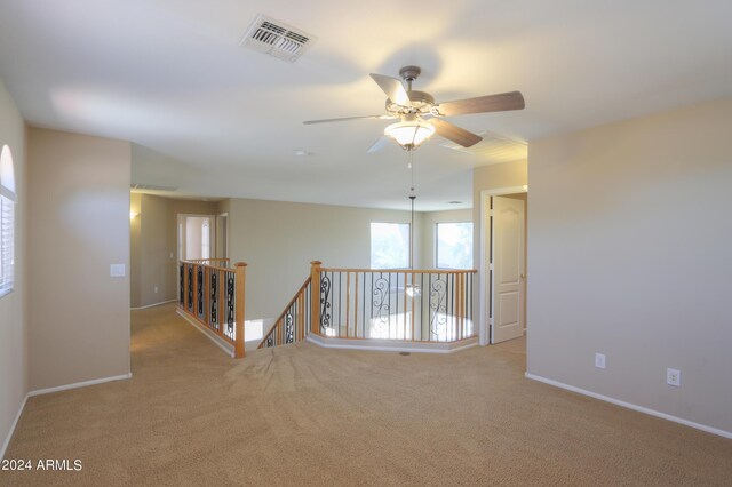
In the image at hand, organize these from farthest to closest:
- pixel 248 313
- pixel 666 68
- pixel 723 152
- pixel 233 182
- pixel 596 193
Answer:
pixel 248 313 → pixel 233 182 → pixel 596 193 → pixel 723 152 → pixel 666 68

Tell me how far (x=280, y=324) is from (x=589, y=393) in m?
4.44

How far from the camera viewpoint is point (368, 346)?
4.68m

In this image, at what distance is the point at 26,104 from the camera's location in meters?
2.68

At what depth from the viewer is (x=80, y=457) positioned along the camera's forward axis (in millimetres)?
2332

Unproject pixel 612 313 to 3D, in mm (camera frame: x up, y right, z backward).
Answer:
(-606, 2123, -3166)

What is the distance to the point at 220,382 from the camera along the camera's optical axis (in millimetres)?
3551

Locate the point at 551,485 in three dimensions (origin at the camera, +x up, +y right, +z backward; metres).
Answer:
(-1.37, 1.05, -2.08)

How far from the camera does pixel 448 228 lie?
10.4m

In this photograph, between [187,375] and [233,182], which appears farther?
[233,182]

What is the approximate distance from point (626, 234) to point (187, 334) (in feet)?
18.2

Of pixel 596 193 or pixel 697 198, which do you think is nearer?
pixel 697 198

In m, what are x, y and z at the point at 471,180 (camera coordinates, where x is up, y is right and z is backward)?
(0.99, 1.65, -5.72)

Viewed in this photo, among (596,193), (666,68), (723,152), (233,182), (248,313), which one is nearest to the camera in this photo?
(666,68)

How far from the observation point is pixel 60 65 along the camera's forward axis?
83.7 inches

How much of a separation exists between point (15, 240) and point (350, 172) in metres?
3.53

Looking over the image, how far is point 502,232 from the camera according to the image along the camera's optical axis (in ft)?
16.6

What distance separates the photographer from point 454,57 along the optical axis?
2.03m

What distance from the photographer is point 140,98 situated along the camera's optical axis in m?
2.59

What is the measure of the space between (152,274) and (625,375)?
27.3ft

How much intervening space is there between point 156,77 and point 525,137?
3.12 metres

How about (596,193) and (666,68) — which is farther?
(596,193)

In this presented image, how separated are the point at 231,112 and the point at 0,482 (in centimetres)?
271
